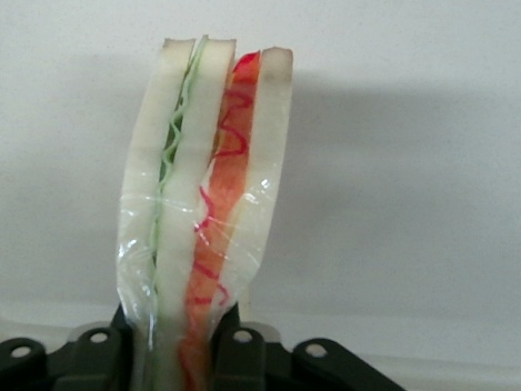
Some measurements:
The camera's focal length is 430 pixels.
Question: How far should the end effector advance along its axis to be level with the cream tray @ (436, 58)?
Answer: Around 6.2 cm.

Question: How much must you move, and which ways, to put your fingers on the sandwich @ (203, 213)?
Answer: Right 0.8 cm; up 4.5 cm; back 3.4 cm.

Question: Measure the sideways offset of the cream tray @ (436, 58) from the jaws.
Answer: Right 12.0 cm.

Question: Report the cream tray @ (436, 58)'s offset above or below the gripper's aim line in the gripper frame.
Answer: Up 9.5 cm.

